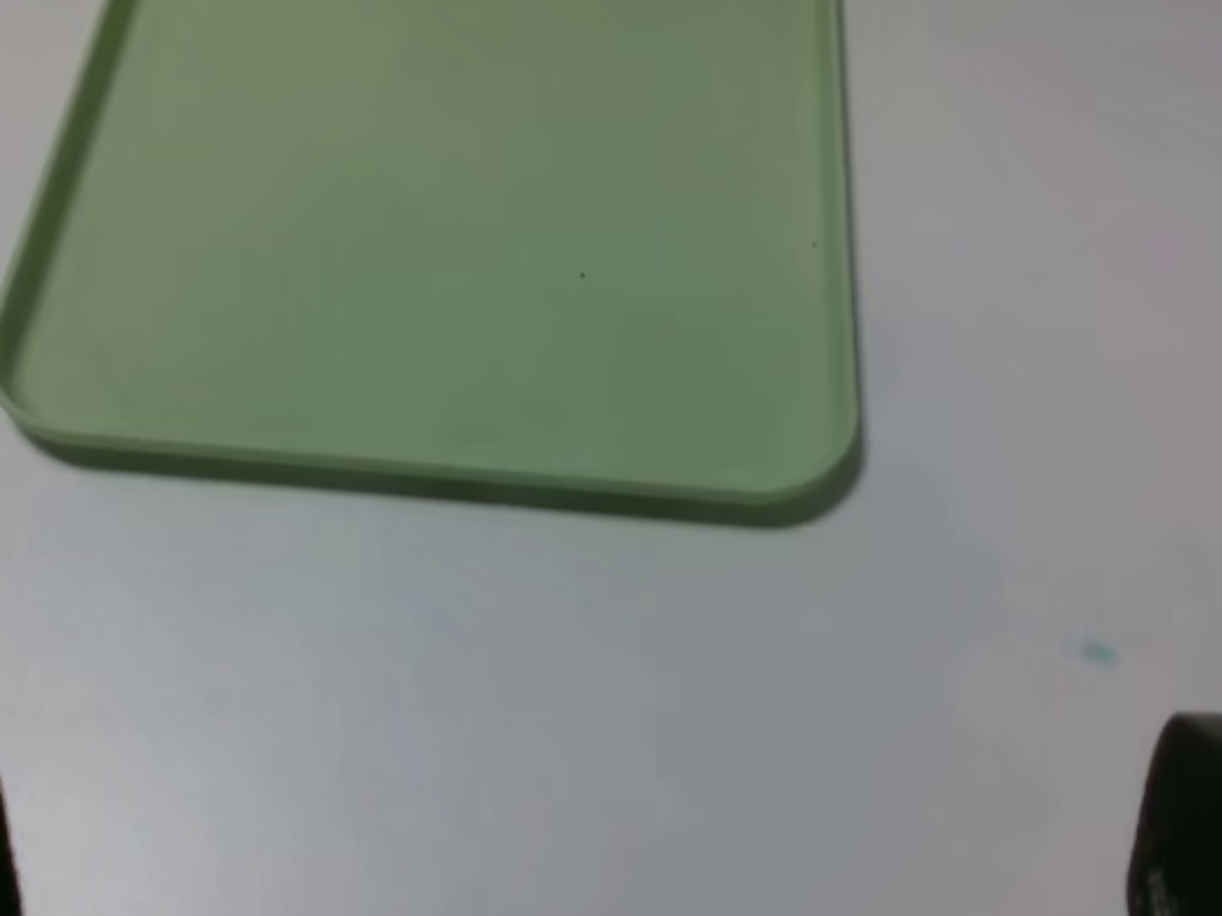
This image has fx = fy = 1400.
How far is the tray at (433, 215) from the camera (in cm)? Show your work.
Physical size ≈ 27.4 cm
Edge pixels: (28, 230), (848, 230)
Size in pixels = 848 - 28 = 820 px
Distance = focal length · physical size / size in pixels = 1400 · 27.4 / 820 = 46.8 cm
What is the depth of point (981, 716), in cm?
38.9
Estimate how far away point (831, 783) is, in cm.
37.8
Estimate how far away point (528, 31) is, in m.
0.530
